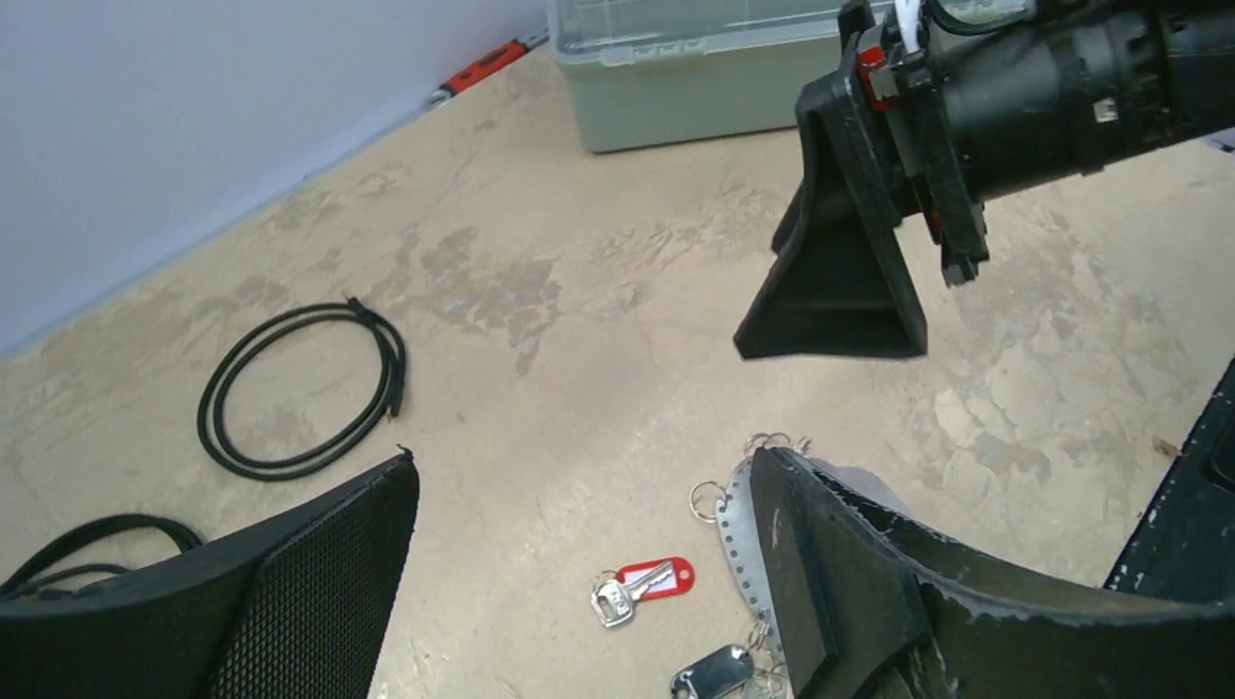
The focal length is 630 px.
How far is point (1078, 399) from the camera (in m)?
0.424
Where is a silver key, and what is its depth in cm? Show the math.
Pixel: (615, 597)
Edge pixels: (597, 614), (671, 564)
Apparent size = sqrt((671 - 597)**2 + (614 - 564)**2) = 89 px
Real size ~ 5.2 cm
Depth = focal length * real size / apparent size = 630 * 5.2 / 89 = 36.8 cm
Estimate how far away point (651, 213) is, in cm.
55.5
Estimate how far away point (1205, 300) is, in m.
0.460
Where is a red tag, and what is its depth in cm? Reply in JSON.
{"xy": [675, 586], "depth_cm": 37.4}
